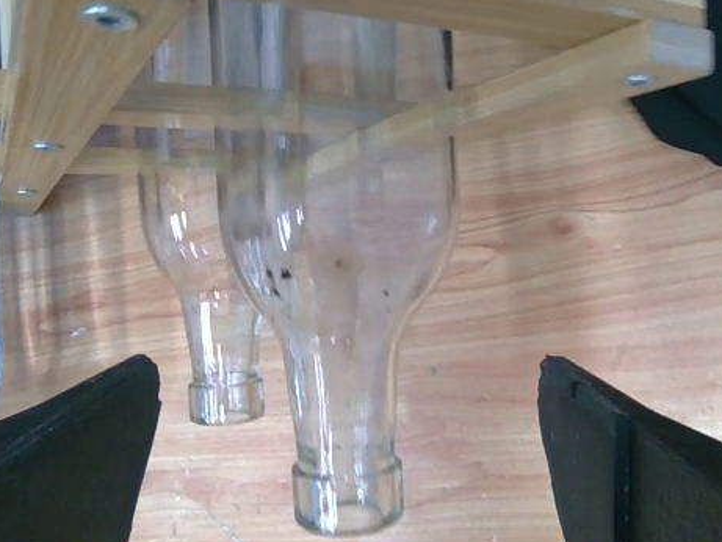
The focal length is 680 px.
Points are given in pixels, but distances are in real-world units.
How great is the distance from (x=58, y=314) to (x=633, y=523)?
1.144ft

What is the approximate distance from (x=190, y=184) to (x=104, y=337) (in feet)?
0.52

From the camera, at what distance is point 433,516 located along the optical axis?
0.32 metres

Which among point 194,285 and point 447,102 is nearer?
point 447,102

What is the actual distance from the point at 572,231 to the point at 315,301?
0.17 m

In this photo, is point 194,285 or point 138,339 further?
point 138,339

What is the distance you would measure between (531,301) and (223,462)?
17.7 centimetres

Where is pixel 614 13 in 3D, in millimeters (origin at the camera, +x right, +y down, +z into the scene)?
(48, -48, 126)

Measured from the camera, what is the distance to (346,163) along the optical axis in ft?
0.54

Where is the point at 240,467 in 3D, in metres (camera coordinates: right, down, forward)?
(-0.062, 0.101, 0.344)

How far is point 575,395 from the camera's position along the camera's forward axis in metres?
0.12

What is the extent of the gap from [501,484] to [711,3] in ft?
0.71

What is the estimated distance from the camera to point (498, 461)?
306 millimetres

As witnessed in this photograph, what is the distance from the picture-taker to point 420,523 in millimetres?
317

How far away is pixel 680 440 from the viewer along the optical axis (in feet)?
0.31

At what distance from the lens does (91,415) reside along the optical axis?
4.47 inches

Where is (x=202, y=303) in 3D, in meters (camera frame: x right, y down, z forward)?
(-0.061, 0.012, 0.260)

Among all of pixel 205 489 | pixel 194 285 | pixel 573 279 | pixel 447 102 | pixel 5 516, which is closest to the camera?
pixel 5 516

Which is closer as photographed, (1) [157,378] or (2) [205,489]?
(1) [157,378]

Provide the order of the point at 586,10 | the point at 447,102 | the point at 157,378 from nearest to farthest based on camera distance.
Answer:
the point at 586,10
the point at 157,378
the point at 447,102

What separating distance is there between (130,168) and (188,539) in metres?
0.20

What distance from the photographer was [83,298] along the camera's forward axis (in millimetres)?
369

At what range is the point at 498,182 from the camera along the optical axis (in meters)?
0.30
